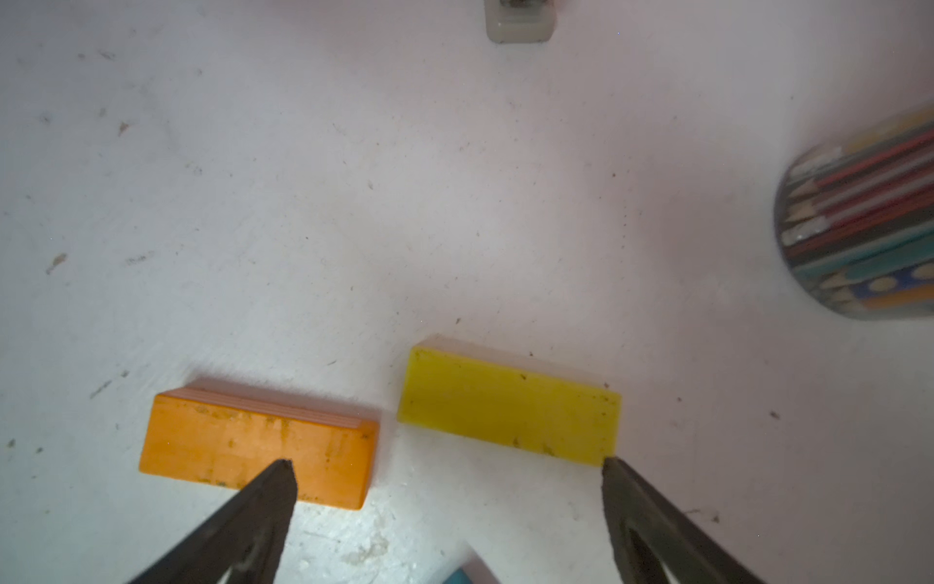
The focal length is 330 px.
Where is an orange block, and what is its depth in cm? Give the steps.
Location: (257, 445)
Endpoints: (148, 426), (371, 466)
Size in pixels = sqrt((371 - 148)^2 + (466 - 426)^2) = 227 px
Real size: about 8.6 cm
Distance = focal length * real size / size in pixels = 330 * 8.6 / 227 = 12.5 cm
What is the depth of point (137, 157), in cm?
14.8
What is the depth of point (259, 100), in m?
0.154
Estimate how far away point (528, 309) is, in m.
0.152
